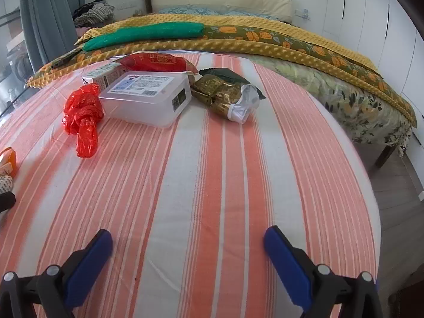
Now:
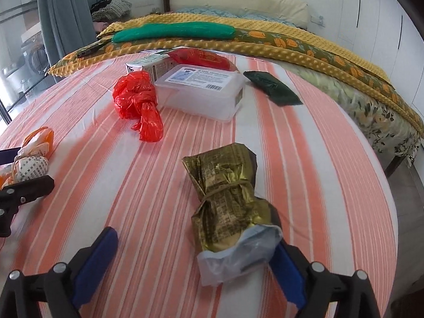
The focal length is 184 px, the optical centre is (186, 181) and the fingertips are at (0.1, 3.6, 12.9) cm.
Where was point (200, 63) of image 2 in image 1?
[150, 67]
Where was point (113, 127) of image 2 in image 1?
[64, 143]
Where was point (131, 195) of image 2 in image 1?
[68, 210]
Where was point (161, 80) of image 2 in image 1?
[105, 91]
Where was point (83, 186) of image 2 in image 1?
[35, 201]
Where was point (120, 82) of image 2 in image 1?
[70, 98]
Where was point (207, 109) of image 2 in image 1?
[145, 116]
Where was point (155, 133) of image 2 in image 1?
[88, 149]
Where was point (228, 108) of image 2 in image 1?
[166, 113]
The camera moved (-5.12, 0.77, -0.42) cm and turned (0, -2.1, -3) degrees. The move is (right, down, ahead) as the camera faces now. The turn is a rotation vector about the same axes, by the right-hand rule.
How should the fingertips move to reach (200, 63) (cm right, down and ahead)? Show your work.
Match in image 1: (150, 67)
Lens distortion: too large to triangulate
Depth ≈ 21.4 cm
Right of the camera ≈ 1.8 cm
Down from the camera ≈ -16.2 cm
Offset = (right, down, depth) - fingertips = (1.8, -16.2, 21.4) - (0.1, 3.6, 12.9) = (1.7, -19.8, 8.5) cm
If I closed now, would that point be between the fingertips? no
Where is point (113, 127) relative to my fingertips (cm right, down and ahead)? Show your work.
Match in image 1: (64, 143)
Lens distortion: too large to triangulate
Depth ≈ 18.4 cm
Right of the camera ≈ -8.1 cm
Down from the camera ≈ -5.9 cm
Offset = (right, down, depth) - fingertips = (-8.1, -5.9, 18.4) - (0.1, 3.6, 12.9) = (-8.2, -9.5, 5.5) cm
If I closed now, would that point be between the fingertips? no
